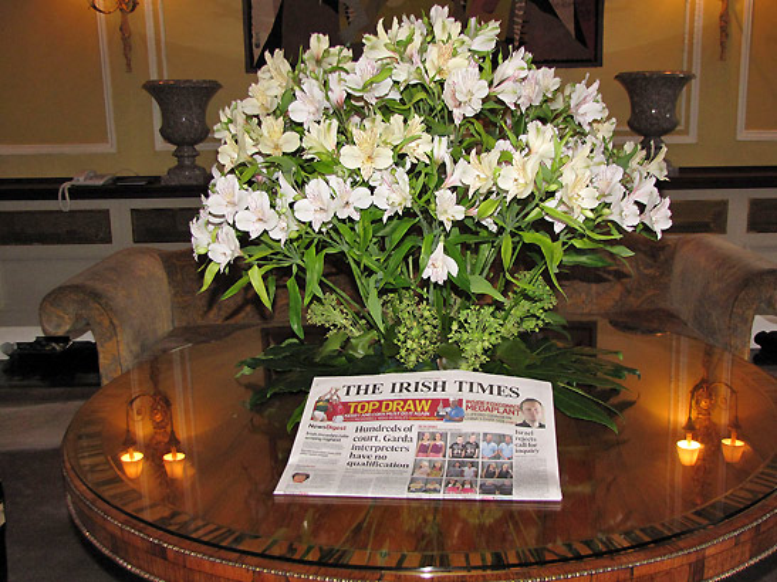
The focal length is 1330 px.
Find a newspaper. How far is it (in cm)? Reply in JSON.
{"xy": [426, 439], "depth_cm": 198.7}
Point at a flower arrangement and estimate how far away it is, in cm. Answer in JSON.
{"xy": [422, 206], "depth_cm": 201.6}
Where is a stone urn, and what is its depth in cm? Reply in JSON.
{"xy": [183, 124], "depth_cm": 444.6}
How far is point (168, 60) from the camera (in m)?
4.72
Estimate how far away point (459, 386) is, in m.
2.10
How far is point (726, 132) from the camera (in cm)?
477.0
